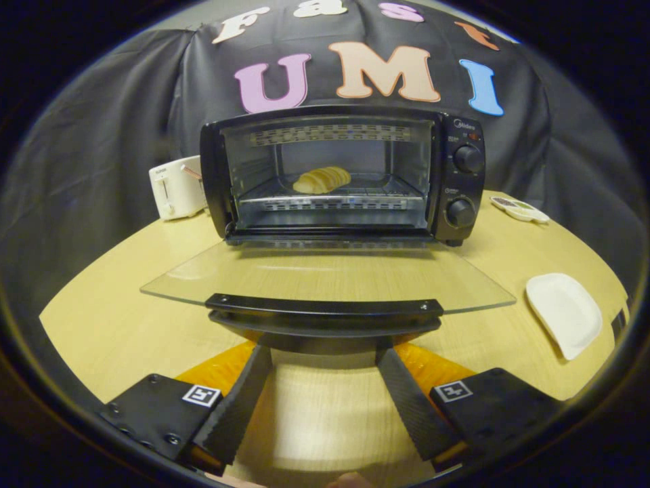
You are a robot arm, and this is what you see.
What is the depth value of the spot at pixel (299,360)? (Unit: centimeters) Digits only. 14.3
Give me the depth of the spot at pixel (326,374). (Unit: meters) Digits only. 0.130
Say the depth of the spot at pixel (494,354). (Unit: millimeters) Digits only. 119
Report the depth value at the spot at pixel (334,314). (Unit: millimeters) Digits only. 99
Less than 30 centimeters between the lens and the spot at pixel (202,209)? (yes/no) no
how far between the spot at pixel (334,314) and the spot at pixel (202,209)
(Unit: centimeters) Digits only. 50.9
